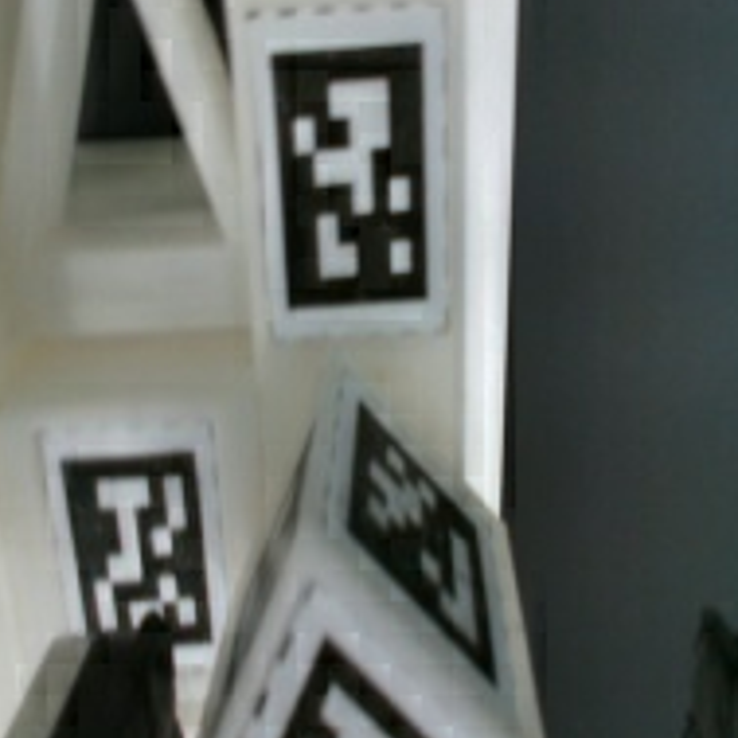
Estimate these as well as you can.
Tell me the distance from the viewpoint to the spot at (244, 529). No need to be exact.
Maybe 10 cm.
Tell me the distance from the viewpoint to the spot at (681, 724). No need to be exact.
Maybe 23 cm.
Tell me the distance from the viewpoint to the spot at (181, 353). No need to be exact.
Maybe 10 cm.
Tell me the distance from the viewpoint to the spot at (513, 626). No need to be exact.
Maybe 8 cm.
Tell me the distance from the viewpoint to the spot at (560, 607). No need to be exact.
Maybe 22 cm.
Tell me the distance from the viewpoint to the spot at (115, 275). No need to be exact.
Maybe 10 cm.
